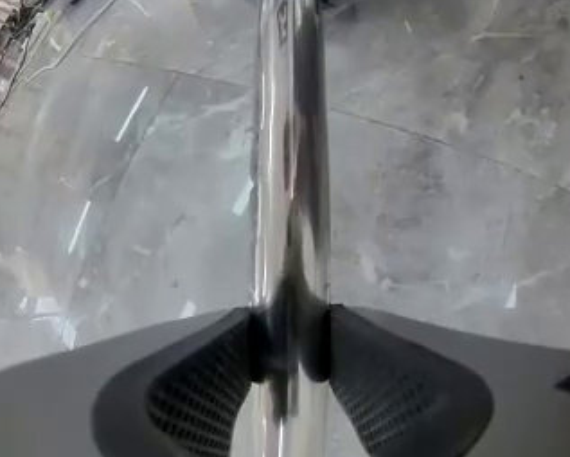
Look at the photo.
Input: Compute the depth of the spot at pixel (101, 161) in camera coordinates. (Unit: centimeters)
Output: 31.1 centimetres, roughly.
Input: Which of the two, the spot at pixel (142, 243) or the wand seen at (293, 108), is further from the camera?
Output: The spot at pixel (142, 243), it's more distant.
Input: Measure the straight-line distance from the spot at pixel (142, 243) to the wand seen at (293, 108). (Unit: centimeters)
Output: That's roughly 21.1 centimetres.
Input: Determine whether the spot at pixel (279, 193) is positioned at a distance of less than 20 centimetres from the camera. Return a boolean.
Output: True
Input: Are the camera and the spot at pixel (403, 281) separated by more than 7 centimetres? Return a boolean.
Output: True
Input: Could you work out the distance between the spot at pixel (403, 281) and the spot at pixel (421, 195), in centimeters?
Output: My estimate is 5.4 centimetres.
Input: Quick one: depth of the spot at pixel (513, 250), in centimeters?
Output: It's 13.2 centimetres away.
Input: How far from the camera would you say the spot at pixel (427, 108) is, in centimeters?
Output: I'd estimate 16.0 centimetres.
